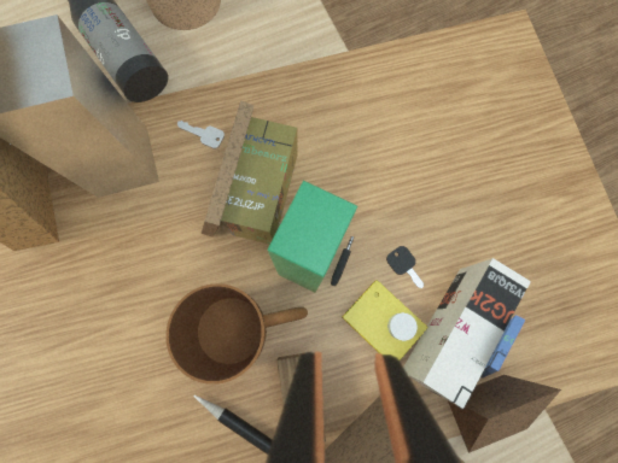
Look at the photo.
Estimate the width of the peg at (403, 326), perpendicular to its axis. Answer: About 2.3 centimetres.
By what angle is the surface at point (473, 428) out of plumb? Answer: About 1°.
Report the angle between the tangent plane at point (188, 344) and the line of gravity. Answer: About 6°.
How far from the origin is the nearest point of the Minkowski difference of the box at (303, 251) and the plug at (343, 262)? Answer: About 0.6 centimetres.
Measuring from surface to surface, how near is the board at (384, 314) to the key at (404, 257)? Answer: About 1.9 centimetres.
